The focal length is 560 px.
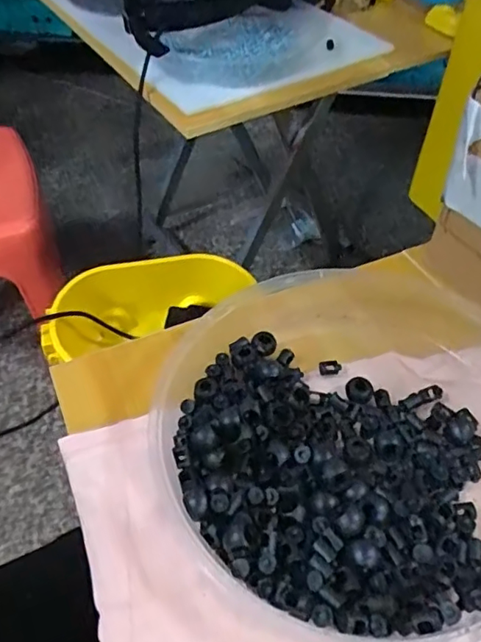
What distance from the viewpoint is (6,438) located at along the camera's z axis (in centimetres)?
91.7

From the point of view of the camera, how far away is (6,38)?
5.028ft

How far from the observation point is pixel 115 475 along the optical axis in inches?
12.90

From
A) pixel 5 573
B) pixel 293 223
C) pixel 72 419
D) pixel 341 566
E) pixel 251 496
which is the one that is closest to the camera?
pixel 341 566

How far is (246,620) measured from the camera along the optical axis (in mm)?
283

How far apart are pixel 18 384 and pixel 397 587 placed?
88.1cm

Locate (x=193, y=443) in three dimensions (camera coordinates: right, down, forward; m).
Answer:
(-0.027, 0.070, 0.322)

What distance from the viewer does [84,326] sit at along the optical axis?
62.1 centimetres

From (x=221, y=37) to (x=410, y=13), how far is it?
1.014 feet

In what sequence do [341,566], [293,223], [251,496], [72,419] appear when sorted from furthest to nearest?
[293,223] > [72,419] > [251,496] > [341,566]

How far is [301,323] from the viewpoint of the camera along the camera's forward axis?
1.348ft

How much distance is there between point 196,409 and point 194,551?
0.082m

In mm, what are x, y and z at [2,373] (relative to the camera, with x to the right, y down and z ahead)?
(-433, 96, 1006)

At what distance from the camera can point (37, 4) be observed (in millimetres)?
1370

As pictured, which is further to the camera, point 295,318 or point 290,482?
point 295,318

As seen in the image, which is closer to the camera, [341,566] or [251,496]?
[341,566]

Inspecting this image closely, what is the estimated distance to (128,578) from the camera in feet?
0.963

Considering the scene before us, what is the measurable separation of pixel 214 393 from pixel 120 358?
0.246 feet

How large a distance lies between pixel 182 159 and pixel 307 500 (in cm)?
101.4

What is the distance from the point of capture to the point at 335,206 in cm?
132.0

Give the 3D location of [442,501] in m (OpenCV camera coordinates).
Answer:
(0.109, 0.098, 0.306)

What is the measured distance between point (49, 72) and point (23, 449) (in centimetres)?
124.2

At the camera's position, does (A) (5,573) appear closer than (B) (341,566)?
No
